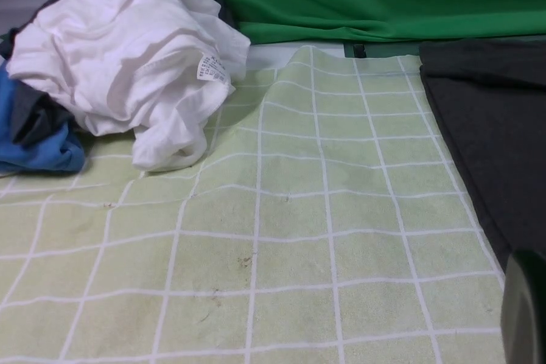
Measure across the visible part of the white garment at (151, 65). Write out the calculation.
Actual span ~ 16.7 cm
Opposite edges: (59, 0), (214, 110)
Span in pixels = sqrt((214 - 59)**2 + (110 - 0)**2) = 190 px
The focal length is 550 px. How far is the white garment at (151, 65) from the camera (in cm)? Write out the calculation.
Depth = focal length * actual span / span in pixels = 550 * 16.7 / 190 = 48.3 cm
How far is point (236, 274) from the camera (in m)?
0.324
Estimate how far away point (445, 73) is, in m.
0.530
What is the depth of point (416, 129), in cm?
46.5
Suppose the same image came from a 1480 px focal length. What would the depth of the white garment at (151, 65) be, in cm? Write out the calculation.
Depth = focal length * actual span / span in pixels = 1480 * 16.7 / 190 = 130.1 cm
